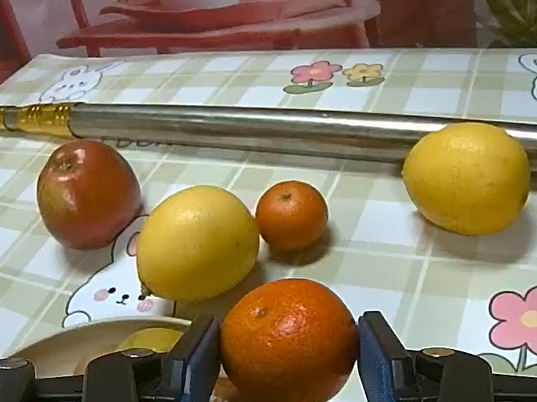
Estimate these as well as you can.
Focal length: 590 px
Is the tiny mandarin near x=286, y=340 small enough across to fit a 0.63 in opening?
no

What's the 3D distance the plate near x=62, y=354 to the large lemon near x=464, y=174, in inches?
The distance is about 8.1 in.

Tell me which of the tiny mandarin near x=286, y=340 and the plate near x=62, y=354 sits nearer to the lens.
The tiny mandarin is in front.

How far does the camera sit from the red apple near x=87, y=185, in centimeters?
32.0 cm from the camera.

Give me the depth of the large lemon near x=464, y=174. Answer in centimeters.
The large lemon near x=464, y=174 sits about 25.8 cm away.

